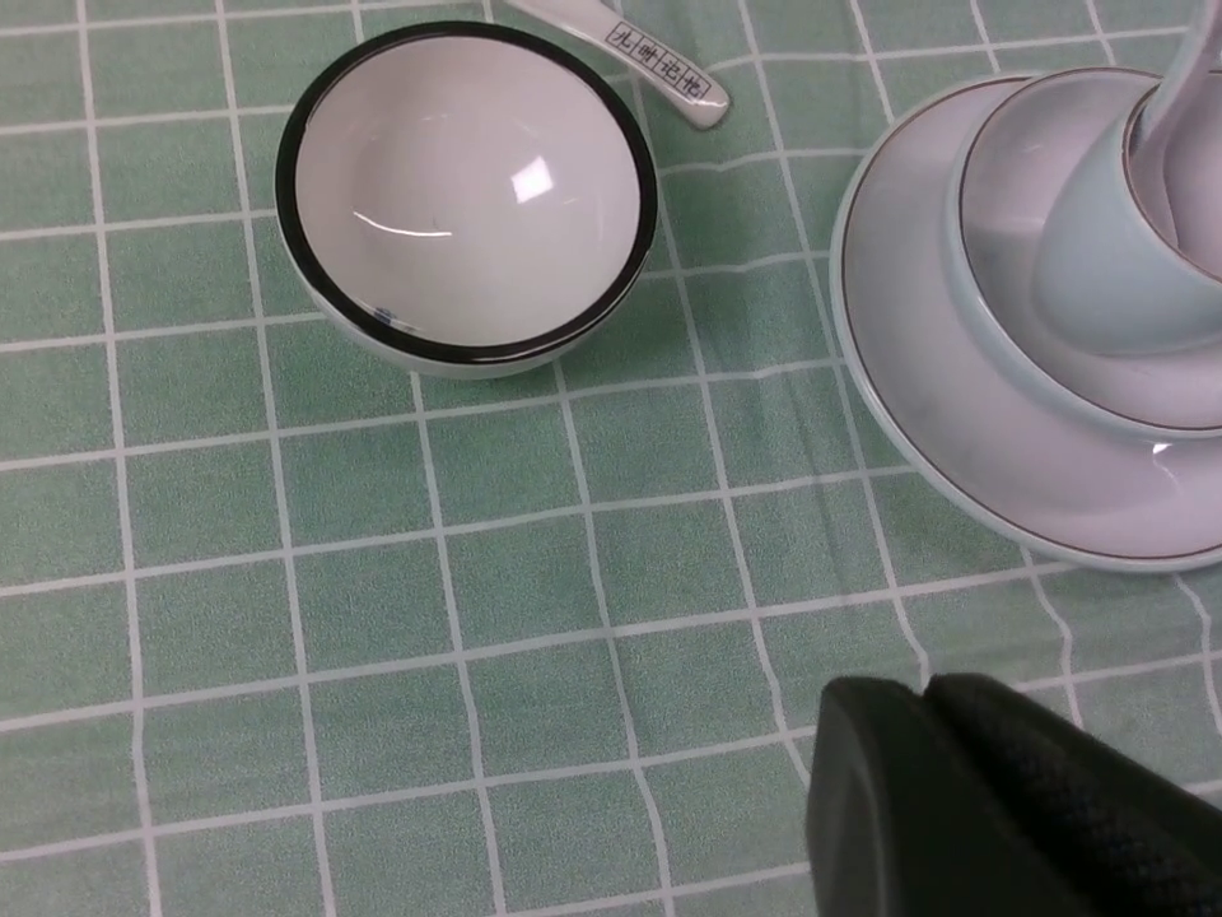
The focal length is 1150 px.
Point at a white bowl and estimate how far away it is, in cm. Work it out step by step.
Position in the image: (463, 170)
Opposite edges: (332, 65), (594, 327)
Size in the image = √((594 − 332)² + (327 − 65)²) = 371 px
Physical size ≈ 11.2 cm
Distance from the camera = focal length × physical size ÷ size in the image = 1150 × 11.2 ÷ 371 = 34.7 cm
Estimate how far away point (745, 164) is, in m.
0.41
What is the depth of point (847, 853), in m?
0.11
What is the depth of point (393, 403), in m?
0.37
